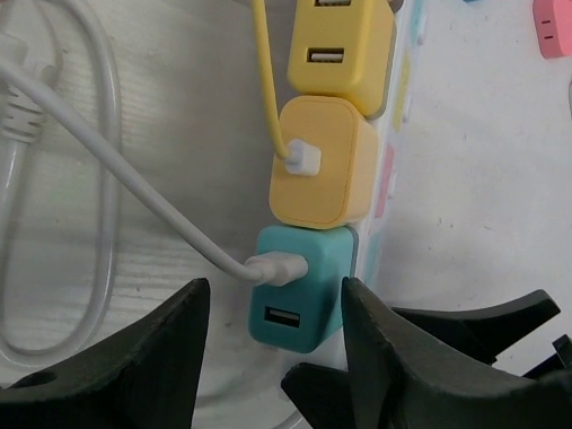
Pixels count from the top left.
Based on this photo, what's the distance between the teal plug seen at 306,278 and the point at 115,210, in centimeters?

9.1 cm

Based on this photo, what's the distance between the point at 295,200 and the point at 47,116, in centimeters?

10.2 cm

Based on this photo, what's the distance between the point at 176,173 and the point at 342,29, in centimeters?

9.9 cm

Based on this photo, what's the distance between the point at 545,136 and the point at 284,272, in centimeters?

33.4 cm

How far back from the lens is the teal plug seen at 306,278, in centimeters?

15.2 cm

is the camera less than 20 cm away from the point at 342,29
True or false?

true

